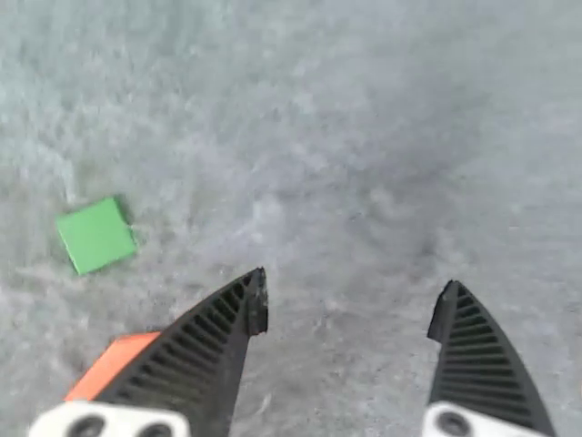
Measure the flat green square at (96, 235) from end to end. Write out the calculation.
True size: about 3.8 cm
Edge pixels: (85, 206), (108, 264)
Size in the image = sqrt((108 - 85)^2 + (264 - 206)^2) = 62 px
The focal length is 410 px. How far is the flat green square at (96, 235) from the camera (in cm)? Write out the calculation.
Depth = focal length * true size / size in the image = 410 * 3.8 / 62 = 25.1 cm
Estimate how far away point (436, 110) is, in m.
0.301
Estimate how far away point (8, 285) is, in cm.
24.1
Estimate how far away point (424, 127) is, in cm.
30.0
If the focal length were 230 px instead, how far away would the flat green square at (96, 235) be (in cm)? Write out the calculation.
Depth = focal length * true size / size in the image = 230 * 3.8 / 62 = 14.1 cm
